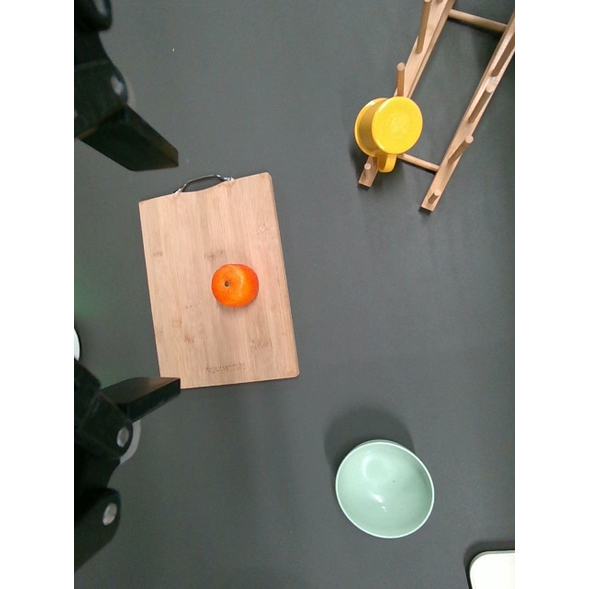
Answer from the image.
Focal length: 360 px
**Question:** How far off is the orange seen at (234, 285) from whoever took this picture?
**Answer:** Approx. 51.8cm

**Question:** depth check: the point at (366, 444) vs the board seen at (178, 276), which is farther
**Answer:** The board seen at (178, 276)

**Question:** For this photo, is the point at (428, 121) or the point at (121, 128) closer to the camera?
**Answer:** The point at (121, 128)

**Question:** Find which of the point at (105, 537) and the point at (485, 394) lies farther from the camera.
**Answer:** The point at (485, 394)

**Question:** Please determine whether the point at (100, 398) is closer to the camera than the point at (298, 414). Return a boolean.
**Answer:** True

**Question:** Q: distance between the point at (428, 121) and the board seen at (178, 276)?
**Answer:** Approx. 46.5cm

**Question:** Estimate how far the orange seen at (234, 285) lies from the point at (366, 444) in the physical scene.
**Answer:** Approx. 29.7cm

